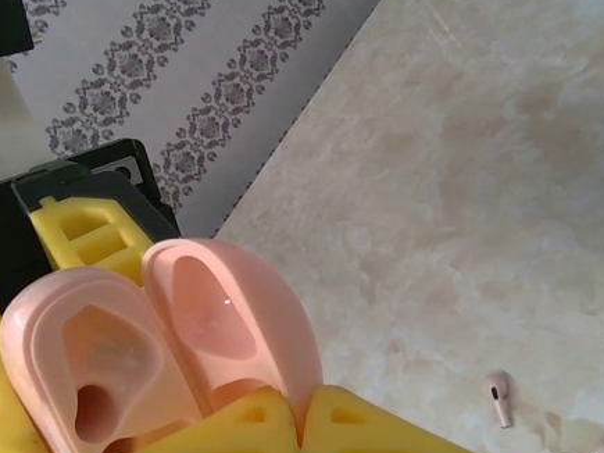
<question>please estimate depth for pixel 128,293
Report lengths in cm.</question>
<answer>~9 centimetres</answer>
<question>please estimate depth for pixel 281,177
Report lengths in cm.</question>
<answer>~69 centimetres</answer>
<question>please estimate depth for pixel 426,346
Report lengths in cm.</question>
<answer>~41 centimetres</answer>
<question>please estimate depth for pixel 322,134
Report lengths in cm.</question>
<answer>~68 centimetres</answer>
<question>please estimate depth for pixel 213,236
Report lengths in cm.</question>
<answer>~81 centimetres</answer>
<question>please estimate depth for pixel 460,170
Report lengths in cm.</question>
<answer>~48 centimetres</answer>
